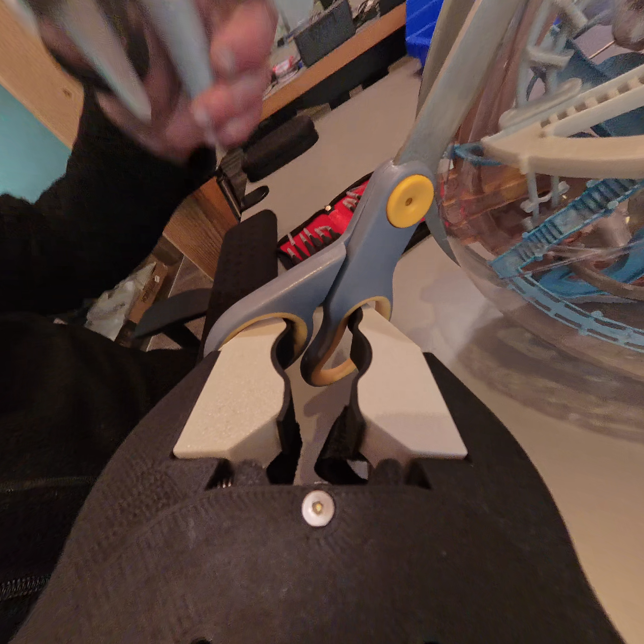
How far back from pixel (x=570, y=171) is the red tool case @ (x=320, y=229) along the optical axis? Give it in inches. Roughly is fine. 11 inches more distance.
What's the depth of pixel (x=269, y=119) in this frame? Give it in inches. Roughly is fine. 27 inches, roughly.
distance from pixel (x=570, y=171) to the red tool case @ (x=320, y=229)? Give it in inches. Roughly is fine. Somewhere around 12 inches.
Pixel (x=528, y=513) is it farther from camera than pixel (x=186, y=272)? No.
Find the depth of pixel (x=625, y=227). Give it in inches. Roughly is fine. About 3 inches.
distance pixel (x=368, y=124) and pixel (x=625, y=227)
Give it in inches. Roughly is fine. I'd say 22 inches.
